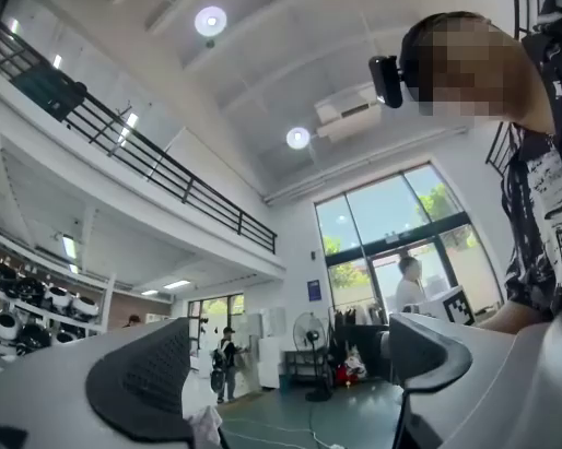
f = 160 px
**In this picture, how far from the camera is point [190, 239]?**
2.06 m

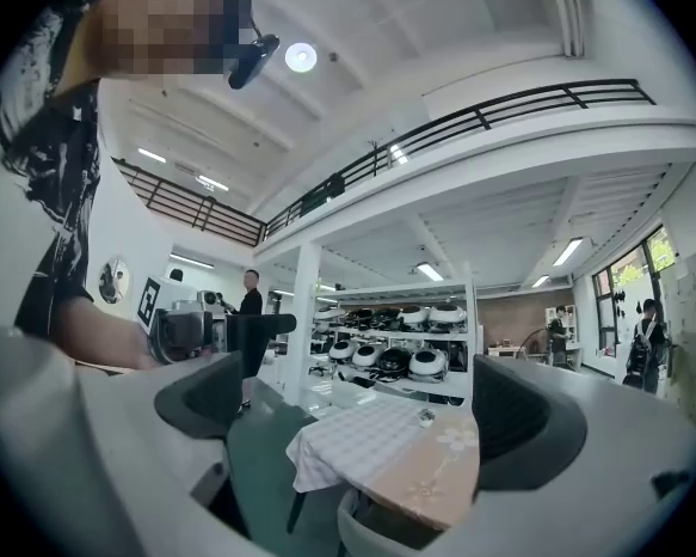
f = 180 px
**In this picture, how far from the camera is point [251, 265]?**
4.11 m

